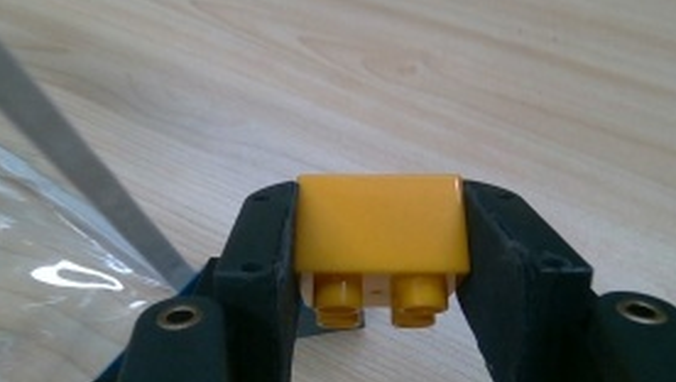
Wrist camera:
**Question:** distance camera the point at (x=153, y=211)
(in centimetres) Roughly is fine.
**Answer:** Maybe 23 cm.

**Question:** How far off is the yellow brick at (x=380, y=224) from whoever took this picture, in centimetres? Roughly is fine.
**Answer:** It's 10 cm away.

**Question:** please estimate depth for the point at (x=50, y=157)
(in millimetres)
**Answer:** I'd say 131 mm.

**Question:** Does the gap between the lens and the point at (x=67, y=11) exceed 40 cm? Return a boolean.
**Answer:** false

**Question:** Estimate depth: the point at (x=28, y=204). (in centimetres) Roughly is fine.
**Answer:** Around 24 cm.

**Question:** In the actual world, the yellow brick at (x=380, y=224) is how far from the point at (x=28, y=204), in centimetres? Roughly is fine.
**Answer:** Close to 20 cm.

